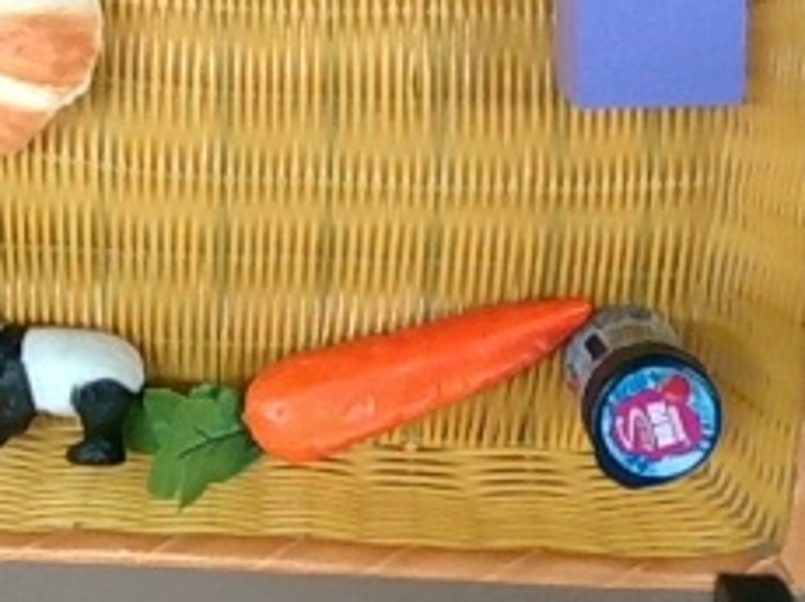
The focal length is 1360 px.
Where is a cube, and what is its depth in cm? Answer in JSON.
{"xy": [656, 22], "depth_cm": 47.8}
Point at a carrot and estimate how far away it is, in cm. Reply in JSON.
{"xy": [418, 376], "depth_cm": 53.4}
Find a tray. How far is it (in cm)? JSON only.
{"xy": [320, 512], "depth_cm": 53.2}
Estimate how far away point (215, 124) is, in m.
0.549
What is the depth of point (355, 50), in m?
0.545
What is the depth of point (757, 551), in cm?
51.4
